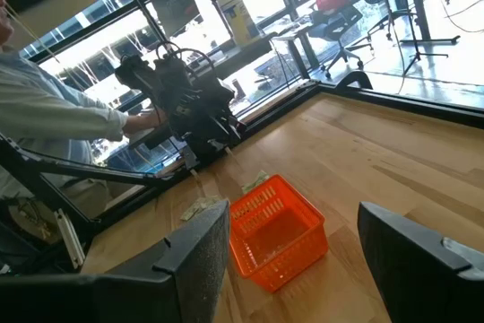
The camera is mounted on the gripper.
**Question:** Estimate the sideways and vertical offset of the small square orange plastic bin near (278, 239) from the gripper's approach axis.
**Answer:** 0.002 m to the right, then 0.194 m down

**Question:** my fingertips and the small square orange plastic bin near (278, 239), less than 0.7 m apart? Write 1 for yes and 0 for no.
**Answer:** 1

